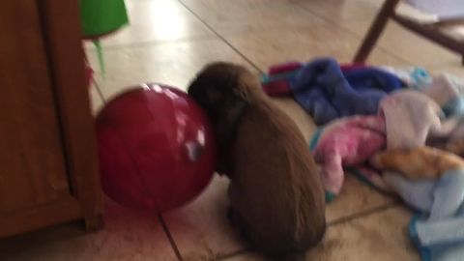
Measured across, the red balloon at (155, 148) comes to twenty-two centimetres.
